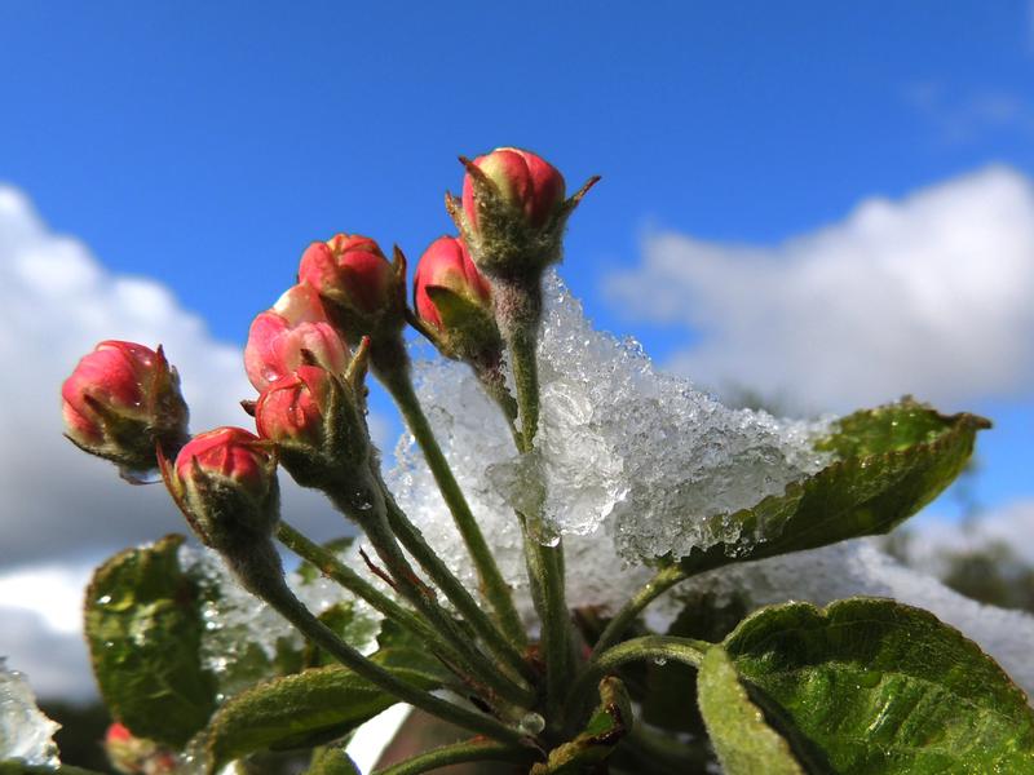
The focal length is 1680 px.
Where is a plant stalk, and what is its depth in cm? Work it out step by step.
Location: (317, 632)
Edge pixels: (224, 554), (518, 743)
Size in the image = √((518 − 224)² + (743 − 554)²) = 350 px
Real size ≈ 2.9 cm
Depth = focal length × real size / size in the image = 1680 × 2.9 / 350 = 13.9 cm
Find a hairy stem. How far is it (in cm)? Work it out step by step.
Location: (535, 553)
Edge pixels: (516, 282), (559, 720)
Size in the image = √((559 − 516)² + (720 − 282)²) = 440 px
Real size ≈ 4.0 cm
Depth = focal length × real size / size in the image = 1680 × 4.0 / 440 = 15.3 cm
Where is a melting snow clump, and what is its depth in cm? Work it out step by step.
Location: (597, 456)
Edge pixels: (396, 452), (826, 464)
Size in the image = √((826 − 396)² + (464 − 452)²) = 430 px
Real size ≈ 3.8 cm
Depth = focal length × real size / size in the image = 1680 × 3.8 / 430 = 14.8 cm
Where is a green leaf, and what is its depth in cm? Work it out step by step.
Location: (854, 485)
Edge pixels: (692, 572), (981, 417)
Size in the image = √((981 − 692)² + (572 − 417)²) = 328 px
Real size ≈ 2.9 cm
Depth = focal length × real size / size in the image = 1680 × 2.9 / 328 = 14.9 cm
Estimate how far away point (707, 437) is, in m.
0.147
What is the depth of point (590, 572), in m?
0.176
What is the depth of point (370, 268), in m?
0.159
